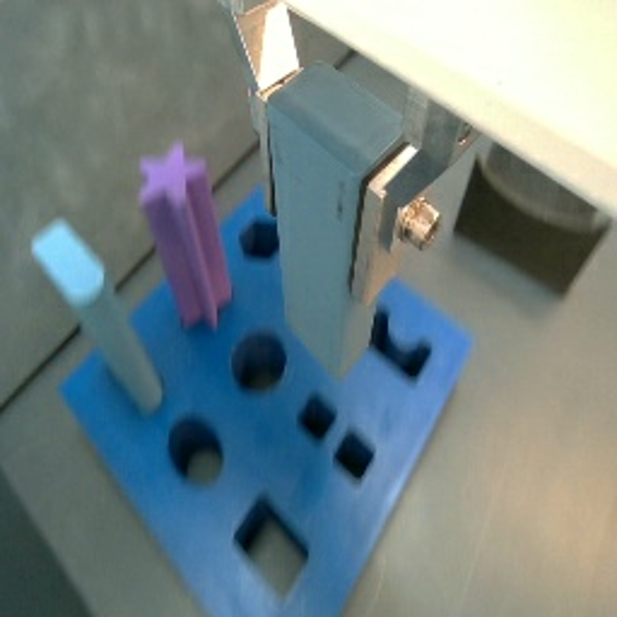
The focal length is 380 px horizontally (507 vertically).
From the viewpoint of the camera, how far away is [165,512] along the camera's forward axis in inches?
9.47

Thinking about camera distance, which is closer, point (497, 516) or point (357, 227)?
point (357, 227)

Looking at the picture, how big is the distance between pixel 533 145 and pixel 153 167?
224 millimetres

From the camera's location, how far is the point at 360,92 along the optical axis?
124mm

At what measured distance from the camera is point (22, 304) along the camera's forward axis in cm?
33.6

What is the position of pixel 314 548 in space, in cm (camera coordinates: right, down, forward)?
(0.8, 10.9, 23.0)

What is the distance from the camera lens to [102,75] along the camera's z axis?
376 millimetres

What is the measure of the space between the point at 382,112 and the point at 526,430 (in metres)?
0.282

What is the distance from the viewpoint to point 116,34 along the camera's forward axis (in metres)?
0.384

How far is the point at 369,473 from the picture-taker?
250 millimetres

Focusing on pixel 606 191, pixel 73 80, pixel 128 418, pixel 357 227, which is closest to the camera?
pixel 606 191

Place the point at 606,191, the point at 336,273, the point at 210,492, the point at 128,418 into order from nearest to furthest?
the point at 606,191 < the point at 336,273 < the point at 210,492 < the point at 128,418

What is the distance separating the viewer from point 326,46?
1.814 ft

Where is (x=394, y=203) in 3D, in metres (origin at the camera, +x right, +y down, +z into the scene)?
(0.028, -0.024, 0.112)

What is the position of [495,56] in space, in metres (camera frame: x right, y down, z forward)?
(0.036, -0.035, 0.069)

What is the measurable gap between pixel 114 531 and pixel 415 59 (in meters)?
0.310

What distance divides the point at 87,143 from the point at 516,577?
461 millimetres

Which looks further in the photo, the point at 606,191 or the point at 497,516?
the point at 497,516

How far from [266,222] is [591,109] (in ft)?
1.025

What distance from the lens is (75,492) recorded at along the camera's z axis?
11.63 inches

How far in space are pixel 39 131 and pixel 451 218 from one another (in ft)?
1.387

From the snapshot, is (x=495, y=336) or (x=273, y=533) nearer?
(x=273, y=533)

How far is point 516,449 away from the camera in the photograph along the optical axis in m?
0.306
